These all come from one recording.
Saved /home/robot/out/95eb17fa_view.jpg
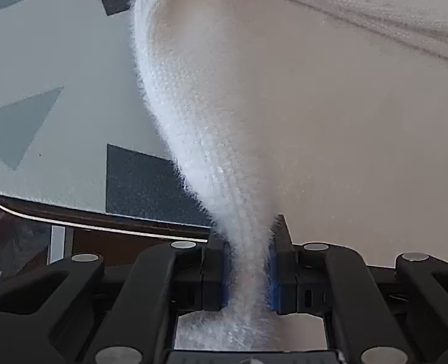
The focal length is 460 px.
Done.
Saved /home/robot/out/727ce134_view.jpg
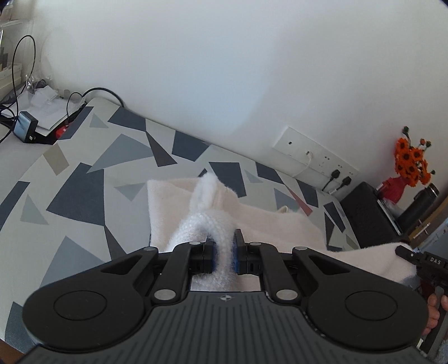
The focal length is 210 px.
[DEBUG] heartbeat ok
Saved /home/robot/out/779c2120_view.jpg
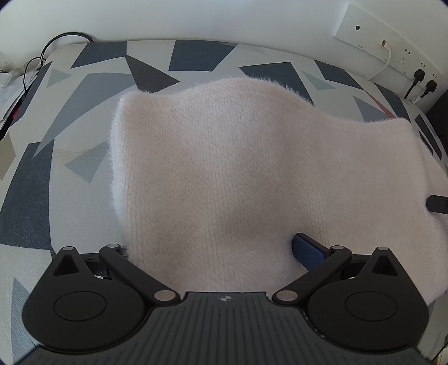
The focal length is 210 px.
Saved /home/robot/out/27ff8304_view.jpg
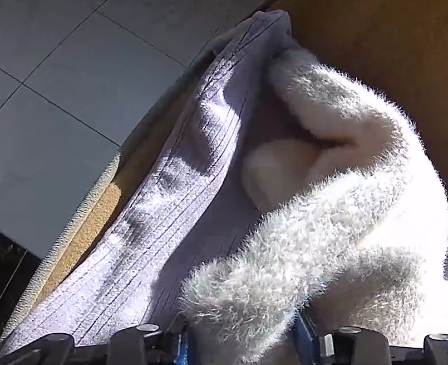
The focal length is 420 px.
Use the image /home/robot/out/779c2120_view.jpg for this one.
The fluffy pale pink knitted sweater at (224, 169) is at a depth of 136 millimetres.
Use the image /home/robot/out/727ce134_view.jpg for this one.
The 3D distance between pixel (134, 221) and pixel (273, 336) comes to 327 millimetres.
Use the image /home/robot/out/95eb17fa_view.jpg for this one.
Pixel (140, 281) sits 90 millimetres from the camera.
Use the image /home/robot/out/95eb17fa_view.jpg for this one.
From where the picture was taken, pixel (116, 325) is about 74 millimetres away.
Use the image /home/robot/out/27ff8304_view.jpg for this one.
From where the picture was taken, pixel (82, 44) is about 893 millimetres away.
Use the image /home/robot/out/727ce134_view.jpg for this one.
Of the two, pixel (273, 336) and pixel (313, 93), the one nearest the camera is pixel (273, 336).
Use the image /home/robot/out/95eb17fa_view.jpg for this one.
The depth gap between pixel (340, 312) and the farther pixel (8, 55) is 152 millimetres.
